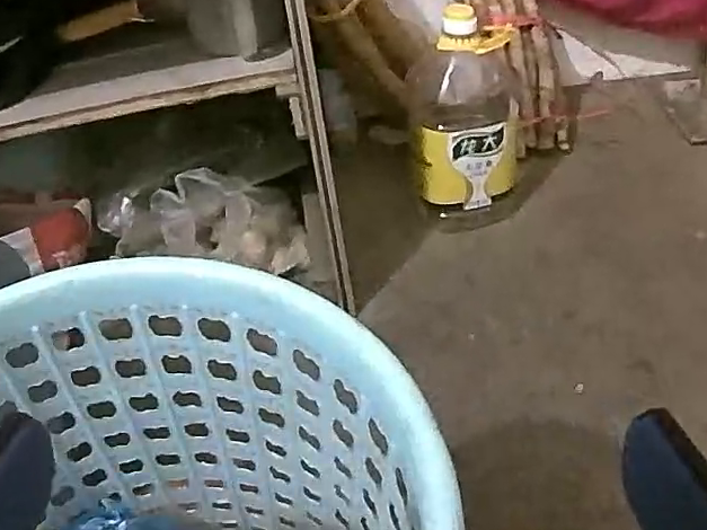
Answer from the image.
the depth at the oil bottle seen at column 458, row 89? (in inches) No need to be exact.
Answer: It's roughly 38 inches from the lens.
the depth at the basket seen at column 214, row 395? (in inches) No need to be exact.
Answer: It's roughly 13 inches from the lens.
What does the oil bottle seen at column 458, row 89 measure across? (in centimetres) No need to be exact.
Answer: Approximately 16 centimetres.
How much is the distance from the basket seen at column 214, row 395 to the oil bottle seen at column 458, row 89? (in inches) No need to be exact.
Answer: About 29 inches apart.
